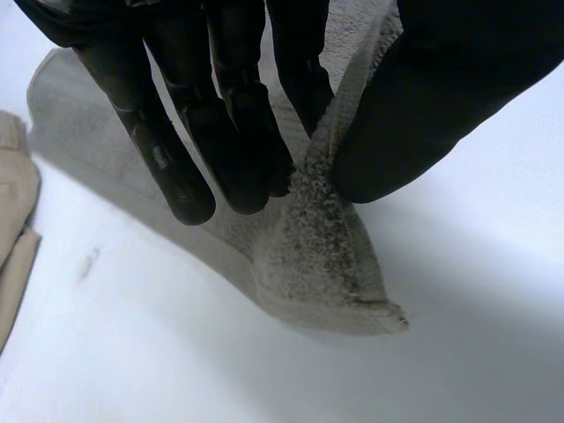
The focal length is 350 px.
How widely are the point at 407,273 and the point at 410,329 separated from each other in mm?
28

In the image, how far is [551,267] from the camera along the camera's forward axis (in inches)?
6.28

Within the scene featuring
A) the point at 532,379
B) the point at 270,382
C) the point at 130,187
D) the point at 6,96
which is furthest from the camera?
the point at 6,96

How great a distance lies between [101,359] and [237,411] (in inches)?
4.20

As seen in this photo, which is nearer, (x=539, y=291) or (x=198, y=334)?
(x=539, y=291)

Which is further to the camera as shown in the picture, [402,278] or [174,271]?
[174,271]

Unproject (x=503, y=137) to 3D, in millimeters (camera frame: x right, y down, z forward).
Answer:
(117, -41, 182)

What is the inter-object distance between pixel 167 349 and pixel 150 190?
4.45 inches

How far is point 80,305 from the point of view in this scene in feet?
0.831

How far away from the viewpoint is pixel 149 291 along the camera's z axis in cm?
23.6

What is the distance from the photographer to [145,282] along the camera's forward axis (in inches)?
9.42

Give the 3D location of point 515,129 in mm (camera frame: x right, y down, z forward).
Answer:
(122, -44, 180)

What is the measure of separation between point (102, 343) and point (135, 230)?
0.081 meters

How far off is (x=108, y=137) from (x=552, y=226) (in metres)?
0.311

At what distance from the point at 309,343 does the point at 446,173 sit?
12.0 cm

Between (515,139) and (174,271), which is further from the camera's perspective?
(174,271)

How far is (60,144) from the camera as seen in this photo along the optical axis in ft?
1.046

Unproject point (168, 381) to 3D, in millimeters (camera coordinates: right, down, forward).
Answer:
(-71, 104, 213)

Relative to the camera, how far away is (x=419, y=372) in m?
0.167

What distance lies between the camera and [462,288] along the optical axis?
17.1 centimetres

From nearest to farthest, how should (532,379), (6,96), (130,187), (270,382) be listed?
1. (532,379)
2. (270,382)
3. (130,187)
4. (6,96)

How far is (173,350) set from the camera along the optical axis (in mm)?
218

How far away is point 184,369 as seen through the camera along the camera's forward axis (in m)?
0.212
